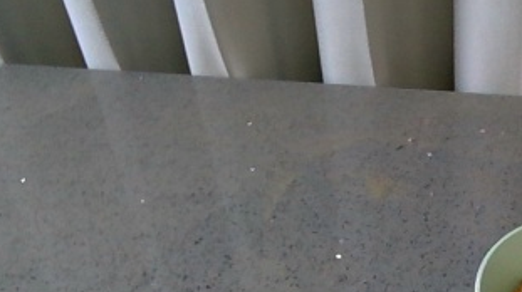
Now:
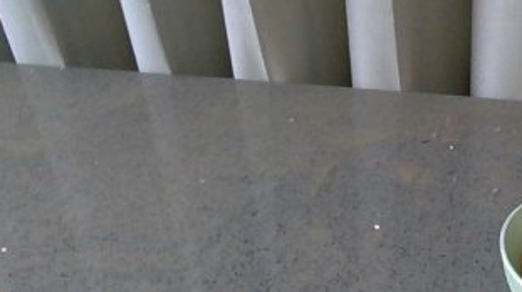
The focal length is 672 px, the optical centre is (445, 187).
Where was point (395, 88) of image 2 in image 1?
[368, 82]
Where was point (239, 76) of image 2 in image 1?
[195, 70]
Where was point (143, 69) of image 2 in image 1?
[90, 65]
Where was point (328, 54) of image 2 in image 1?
[294, 46]
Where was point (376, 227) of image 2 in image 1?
[338, 256]
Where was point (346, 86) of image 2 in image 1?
[315, 81]
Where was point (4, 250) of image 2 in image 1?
out of view
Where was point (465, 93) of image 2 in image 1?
[448, 86]
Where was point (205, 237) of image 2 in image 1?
[138, 272]
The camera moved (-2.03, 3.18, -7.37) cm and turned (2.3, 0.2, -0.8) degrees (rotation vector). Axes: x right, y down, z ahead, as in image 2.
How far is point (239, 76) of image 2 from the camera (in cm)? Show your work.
In image 1: (195, 70)
Lens distortion: small
Without the rotation = (195, 70) rotated by (-2.3, -0.2, 0.8) degrees = (195, 94)
Parallax in x = 195 - 239 = -44 px
Pixels from centre = 195 - 445 = -250 px
Depth = (focal length * move right - pixels from centre * move ahead) / parallax = (672 * (-2.03) - (-250) * (-7.37)) / (-44) = (-1364.16 - 1842.5) / (-44) = -3206.66 / (-44) = 72.9 cm
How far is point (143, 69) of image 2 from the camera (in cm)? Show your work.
In image 1: (90, 65)
Lens distortion: small
Without the rotation = (90, 65) rotated by (-2.3, -0.2, 0.8) degrees = (91, 88)
Parallax in x = 91 - 143 = -52 px
Pixels from centre = 91 - 445 = -354 px
Depth = (focal length * move right - pixels from centre * move ahead) / parallax = (672 * (-2.03) - (-354) * (-7.37)) / (-52) = (-1364.16 - 2608.98) / (-52) = -3973.14 / (-52) = 76.4 cm
